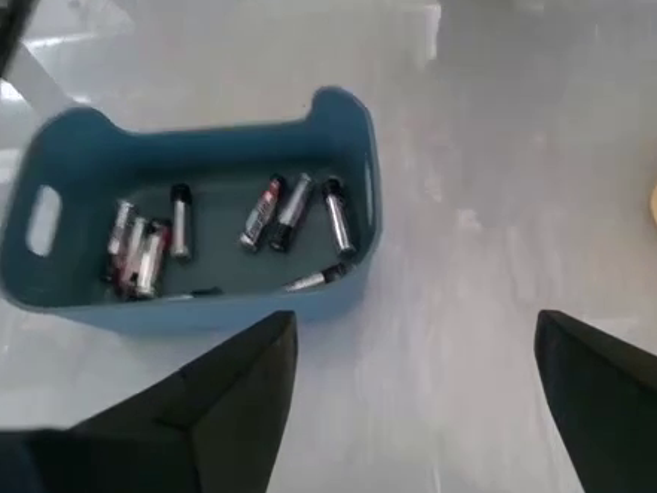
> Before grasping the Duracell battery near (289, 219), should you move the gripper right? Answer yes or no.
No.
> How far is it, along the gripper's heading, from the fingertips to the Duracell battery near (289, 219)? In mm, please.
About 146 mm.
